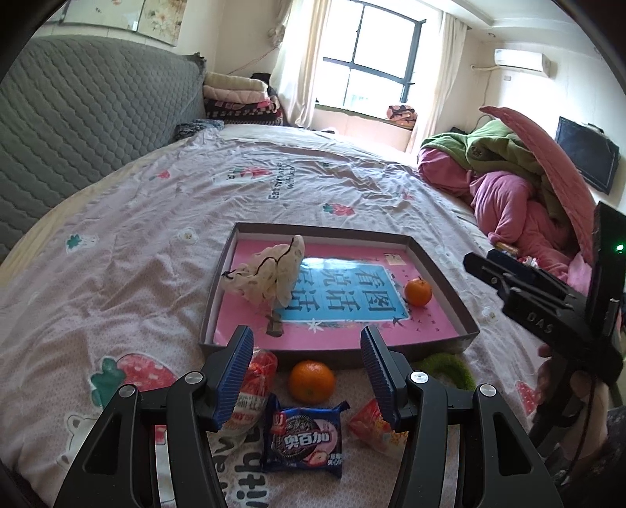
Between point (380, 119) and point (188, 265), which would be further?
point (380, 119)

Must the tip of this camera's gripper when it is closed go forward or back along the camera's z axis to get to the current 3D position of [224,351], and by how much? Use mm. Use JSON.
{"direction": "back", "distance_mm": 38}

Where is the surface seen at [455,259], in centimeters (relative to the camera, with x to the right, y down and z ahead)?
(30.4, -1.8, 43.7)

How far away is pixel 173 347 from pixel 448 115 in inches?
139.83

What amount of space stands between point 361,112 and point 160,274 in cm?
299.1

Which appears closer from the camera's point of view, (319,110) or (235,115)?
(235,115)

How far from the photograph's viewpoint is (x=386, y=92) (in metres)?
2.742

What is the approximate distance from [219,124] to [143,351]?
4.967ft

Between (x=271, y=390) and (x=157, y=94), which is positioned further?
(x=157, y=94)

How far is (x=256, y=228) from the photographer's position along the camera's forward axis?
369mm

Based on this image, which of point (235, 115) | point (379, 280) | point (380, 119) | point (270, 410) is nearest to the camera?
point (270, 410)

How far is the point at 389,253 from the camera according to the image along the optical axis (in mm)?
397

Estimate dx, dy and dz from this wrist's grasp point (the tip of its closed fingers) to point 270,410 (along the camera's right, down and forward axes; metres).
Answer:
(-0.030, 0.075, 0.032)

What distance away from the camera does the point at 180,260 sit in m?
0.305

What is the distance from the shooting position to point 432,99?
211.1cm

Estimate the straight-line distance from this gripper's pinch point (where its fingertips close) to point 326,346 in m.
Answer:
0.115

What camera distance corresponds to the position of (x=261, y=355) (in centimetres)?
17.9

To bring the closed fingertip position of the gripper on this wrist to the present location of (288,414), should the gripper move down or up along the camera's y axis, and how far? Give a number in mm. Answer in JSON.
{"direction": "down", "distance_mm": 76}

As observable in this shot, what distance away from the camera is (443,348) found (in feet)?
0.744

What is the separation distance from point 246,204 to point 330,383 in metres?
0.388

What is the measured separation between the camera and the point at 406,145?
2.683 m

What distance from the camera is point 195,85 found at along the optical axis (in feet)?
3.625

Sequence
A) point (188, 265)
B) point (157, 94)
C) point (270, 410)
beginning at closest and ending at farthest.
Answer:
point (270, 410)
point (188, 265)
point (157, 94)

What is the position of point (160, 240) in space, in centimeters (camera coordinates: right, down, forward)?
(-22.9, -4.3, 31.9)

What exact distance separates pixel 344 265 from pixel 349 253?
3.7 centimetres

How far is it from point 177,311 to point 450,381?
0.319 metres

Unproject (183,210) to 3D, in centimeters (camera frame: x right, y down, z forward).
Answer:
(-23.4, -10.7, 39.9)
